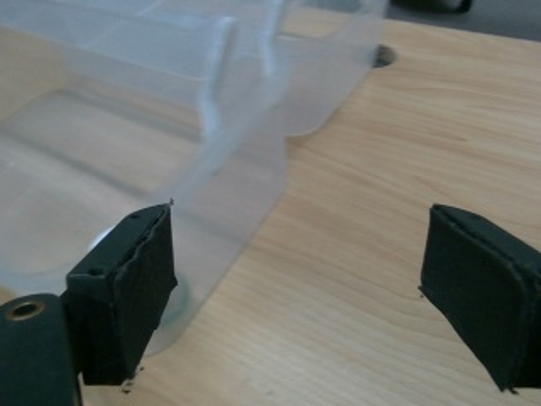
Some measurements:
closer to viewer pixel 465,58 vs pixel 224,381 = Pixel 224,381.
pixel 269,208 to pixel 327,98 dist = 119 millimeters.
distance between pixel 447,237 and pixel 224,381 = 156 millimeters.
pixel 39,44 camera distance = 481 millimeters.
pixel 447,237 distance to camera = 88 millimeters.
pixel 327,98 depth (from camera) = 320 millimeters.
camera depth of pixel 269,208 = 269 millimeters.
